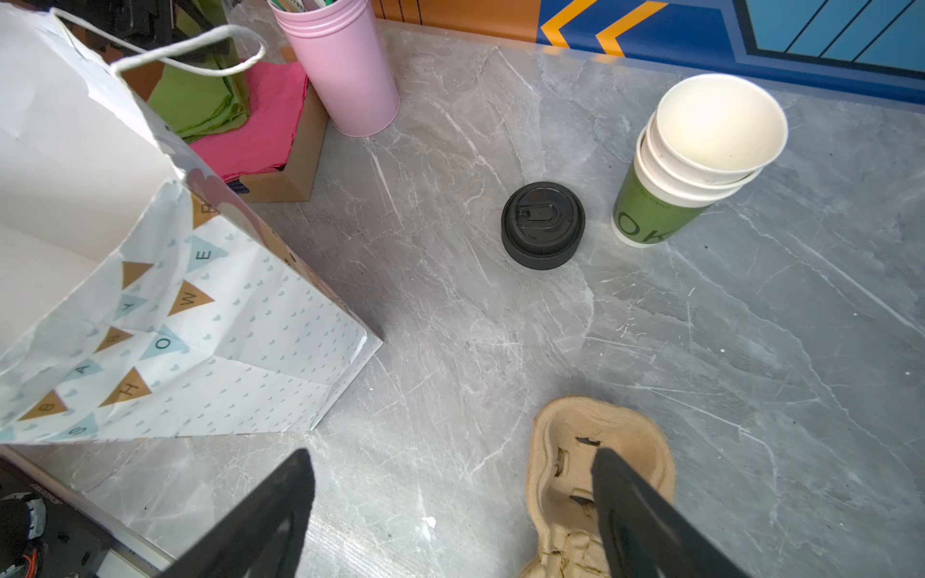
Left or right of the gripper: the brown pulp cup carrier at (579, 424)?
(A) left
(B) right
B
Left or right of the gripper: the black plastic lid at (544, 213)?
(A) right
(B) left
A
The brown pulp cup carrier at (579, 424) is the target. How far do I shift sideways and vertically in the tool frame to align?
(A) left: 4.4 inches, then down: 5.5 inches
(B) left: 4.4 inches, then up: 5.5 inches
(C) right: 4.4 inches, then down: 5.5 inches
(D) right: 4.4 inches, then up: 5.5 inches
C
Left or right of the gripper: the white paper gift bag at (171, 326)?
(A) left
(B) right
A
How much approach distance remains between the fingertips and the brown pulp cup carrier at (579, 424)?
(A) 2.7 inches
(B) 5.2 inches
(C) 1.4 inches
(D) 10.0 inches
B
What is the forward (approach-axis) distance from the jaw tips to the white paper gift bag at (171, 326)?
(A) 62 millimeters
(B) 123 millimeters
A
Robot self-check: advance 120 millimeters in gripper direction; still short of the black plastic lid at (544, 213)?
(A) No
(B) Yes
B
